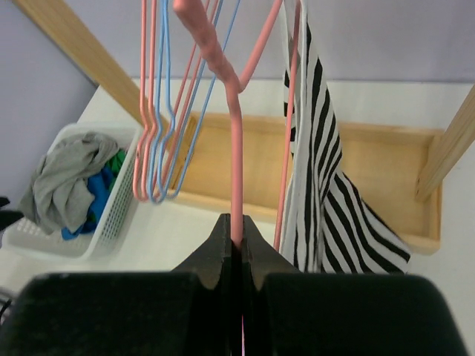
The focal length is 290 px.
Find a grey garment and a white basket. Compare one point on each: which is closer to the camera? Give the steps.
Grey garment: at (56, 200), depth ≈ 59.8 cm
White basket: at (24, 237), depth ≈ 68.3 cm
Comparison: 59.8 < 68.3
Closer to the camera: grey garment
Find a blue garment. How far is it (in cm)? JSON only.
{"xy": [99, 182], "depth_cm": 65.7}
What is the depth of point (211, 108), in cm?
80.8
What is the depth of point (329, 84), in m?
0.73
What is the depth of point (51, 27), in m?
0.37
